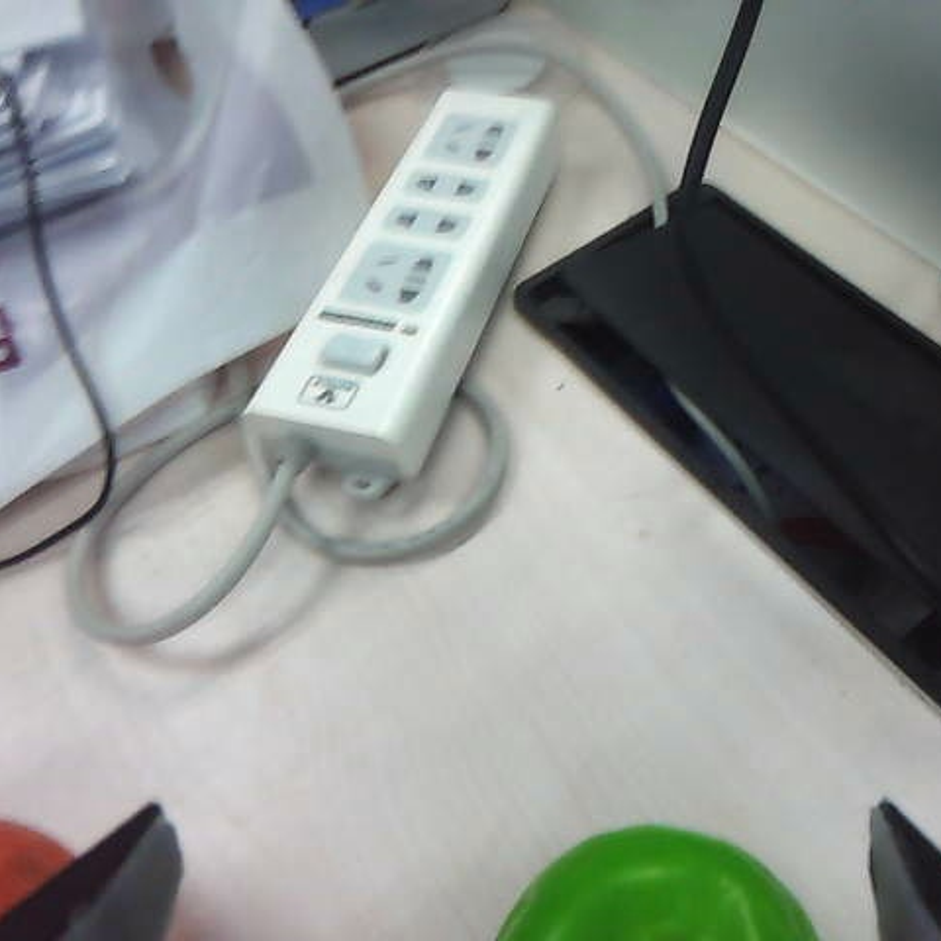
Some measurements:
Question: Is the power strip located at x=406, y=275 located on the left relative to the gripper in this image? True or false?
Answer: True

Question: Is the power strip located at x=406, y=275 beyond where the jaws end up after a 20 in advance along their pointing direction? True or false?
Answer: False

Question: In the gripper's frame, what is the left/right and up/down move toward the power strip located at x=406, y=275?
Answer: Left: 2.8 in, down: 1.3 in

